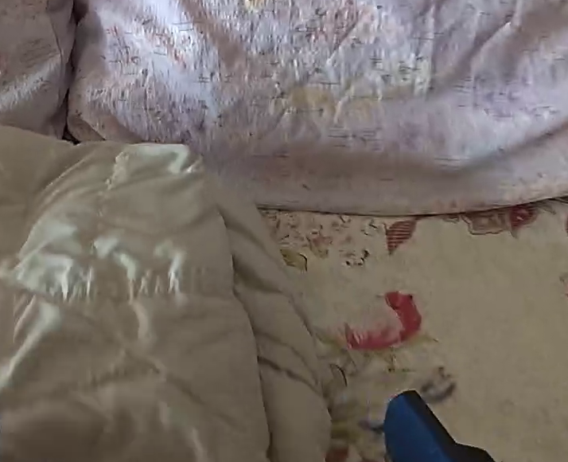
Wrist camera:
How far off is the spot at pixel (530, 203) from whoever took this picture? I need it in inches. The camera is 12.1 in from the spot at pixel (530, 203).
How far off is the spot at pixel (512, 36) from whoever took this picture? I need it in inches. The camera is 10.3 in from the spot at pixel (512, 36).
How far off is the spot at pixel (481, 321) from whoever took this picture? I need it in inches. The camera is 9.4 in from the spot at pixel (481, 321).
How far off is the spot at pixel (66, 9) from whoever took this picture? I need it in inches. The camera is 11.1 in from the spot at pixel (66, 9).
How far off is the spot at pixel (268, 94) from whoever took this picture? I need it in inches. The camera is 11.0 in from the spot at pixel (268, 94).
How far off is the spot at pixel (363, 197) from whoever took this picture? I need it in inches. The camera is 11.8 in from the spot at pixel (363, 197).
